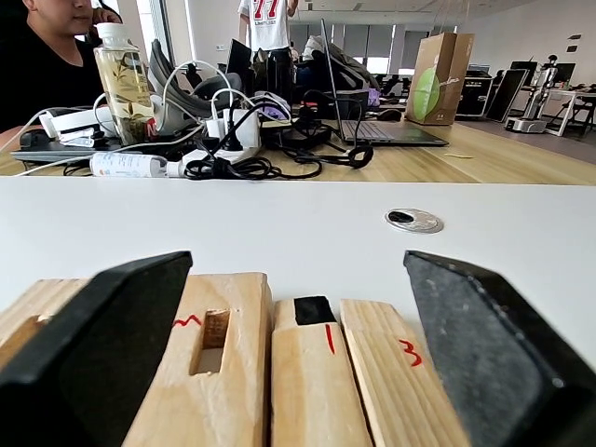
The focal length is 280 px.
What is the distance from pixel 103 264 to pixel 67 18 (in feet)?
3.402

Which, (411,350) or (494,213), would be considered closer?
(411,350)

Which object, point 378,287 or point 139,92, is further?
point 139,92

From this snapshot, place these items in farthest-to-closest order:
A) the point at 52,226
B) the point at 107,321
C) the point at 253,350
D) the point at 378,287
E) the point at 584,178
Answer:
the point at 584,178, the point at 52,226, the point at 378,287, the point at 253,350, the point at 107,321

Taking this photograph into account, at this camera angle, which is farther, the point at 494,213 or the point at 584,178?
the point at 584,178

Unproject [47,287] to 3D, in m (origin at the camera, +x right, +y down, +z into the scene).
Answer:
(-0.146, 0.028, 0.164)

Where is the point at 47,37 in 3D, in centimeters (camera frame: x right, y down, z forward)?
(-75.9, -61.3, 83.4)

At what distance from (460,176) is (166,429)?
0.527 metres

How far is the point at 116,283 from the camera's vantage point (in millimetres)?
67

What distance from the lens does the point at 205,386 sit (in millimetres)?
113

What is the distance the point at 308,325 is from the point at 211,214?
0.210 m

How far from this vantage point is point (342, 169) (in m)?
0.511

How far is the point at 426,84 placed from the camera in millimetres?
983

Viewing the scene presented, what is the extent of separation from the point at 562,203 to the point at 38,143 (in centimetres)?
89.5

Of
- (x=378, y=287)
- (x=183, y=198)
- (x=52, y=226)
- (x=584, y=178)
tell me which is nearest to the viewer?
(x=378, y=287)

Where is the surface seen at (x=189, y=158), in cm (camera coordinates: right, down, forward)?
(-17.4, -13.0, 45.4)

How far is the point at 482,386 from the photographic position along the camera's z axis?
60mm

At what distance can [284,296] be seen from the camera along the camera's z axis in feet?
0.651

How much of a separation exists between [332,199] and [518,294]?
302 millimetres

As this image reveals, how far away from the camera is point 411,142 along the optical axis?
0.702 meters

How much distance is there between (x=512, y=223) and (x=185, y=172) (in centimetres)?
42.1

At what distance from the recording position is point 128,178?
41.6cm

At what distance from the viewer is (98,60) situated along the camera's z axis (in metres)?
0.448
